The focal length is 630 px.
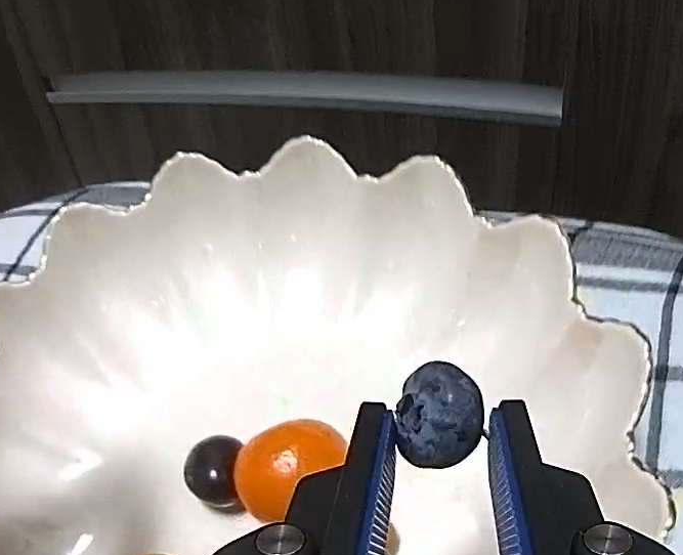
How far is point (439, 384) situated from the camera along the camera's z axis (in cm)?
11.8

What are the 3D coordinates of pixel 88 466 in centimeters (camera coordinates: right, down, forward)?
(-11.5, 8.4, 25.8)

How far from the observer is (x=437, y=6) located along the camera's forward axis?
0.488 meters

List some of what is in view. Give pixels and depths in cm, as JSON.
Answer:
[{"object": "blueberry", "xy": [440, 414], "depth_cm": 11.5}]

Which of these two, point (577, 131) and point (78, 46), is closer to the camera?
point (577, 131)

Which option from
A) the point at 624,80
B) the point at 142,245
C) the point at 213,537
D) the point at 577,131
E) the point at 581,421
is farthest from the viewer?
the point at 577,131

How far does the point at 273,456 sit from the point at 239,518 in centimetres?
4.7

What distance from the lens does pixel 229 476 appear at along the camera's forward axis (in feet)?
0.742

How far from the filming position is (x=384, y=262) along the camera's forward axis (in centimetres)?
28.4

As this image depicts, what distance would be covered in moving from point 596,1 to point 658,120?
0.130 metres

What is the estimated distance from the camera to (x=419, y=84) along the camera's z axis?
0.550 metres

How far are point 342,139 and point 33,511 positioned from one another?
46.4 centimetres

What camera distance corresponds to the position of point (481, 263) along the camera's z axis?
25.6 cm

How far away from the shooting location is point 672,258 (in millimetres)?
294

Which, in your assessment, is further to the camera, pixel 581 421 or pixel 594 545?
pixel 581 421

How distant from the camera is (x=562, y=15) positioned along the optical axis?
460 mm

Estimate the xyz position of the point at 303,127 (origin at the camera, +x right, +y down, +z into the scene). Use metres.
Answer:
(-0.039, -0.147, 0.612)

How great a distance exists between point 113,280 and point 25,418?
7.9 cm
